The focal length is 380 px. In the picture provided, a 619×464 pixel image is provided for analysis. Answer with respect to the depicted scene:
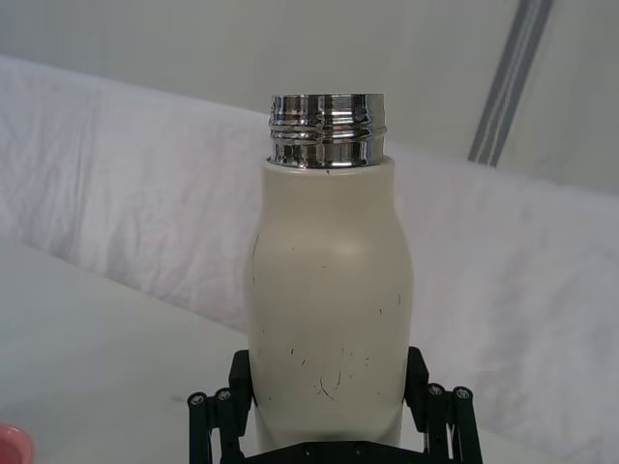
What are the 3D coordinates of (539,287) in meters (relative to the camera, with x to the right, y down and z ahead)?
(0.293, 0.064, 0.488)

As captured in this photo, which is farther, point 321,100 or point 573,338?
point 573,338

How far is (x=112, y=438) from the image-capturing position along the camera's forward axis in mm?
335

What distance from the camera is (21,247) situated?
2.165 ft

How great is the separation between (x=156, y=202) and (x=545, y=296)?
1.979 feet

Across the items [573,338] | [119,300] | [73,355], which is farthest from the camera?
[119,300]

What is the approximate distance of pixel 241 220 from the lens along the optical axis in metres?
0.600

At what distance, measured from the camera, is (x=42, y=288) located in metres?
0.547

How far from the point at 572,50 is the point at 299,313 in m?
0.754

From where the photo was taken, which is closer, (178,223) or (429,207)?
(429,207)

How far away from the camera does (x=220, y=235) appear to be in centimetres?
61.6

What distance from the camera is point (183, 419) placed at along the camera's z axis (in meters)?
0.376

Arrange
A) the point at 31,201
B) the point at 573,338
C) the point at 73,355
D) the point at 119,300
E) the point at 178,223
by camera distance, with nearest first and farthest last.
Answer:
the point at 73,355 → the point at 573,338 → the point at 119,300 → the point at 178,223 → the point at 31,201

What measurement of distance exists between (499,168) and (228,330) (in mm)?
548

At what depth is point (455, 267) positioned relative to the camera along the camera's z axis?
51.3cm

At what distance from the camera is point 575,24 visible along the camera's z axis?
0.630m

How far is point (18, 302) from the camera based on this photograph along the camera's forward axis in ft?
1.644

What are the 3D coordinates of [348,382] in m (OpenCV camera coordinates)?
(0.014, 0.053, 0.141)

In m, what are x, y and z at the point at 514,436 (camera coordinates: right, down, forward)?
(0.281, 0.276, 0.525)

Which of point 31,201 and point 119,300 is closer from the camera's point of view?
point 119,300

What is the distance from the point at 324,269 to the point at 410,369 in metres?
0.066

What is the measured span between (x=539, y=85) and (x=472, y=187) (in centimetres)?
31.8

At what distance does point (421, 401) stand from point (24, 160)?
2.768ft
